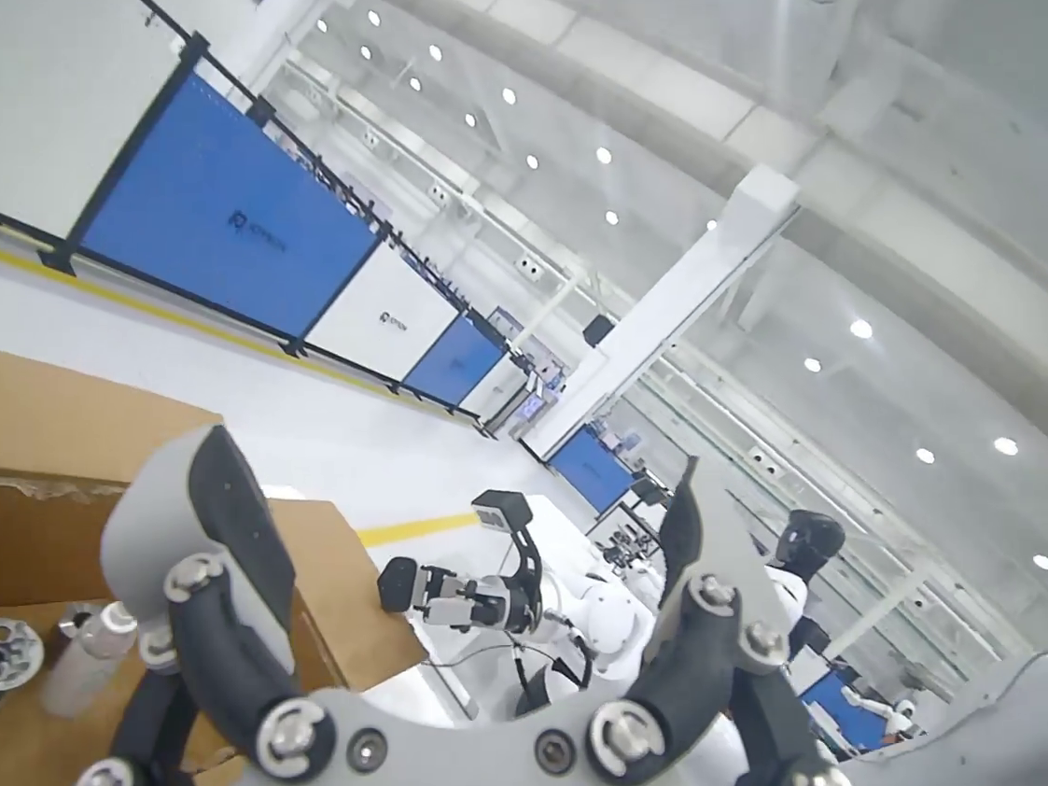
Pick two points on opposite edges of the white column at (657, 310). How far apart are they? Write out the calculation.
True size ≈ 80.2 cm
Edge pixels: (642, 297), (682, 332)
Size in the image = √((682 - 642)² + (332 - 297)²) = 53 px
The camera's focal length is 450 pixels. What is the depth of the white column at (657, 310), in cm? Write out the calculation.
Distance = focal length · true size / size in the image = 450 · 80.2 / 53 = 680.9 cm
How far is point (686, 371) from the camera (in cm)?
766.6
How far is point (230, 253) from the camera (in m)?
2.479
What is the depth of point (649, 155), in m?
6.131
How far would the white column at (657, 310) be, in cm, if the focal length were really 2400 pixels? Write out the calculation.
Distance = focal length · true size / size in the image = 2400 · 80.2 / 53 = 3631.7 cm
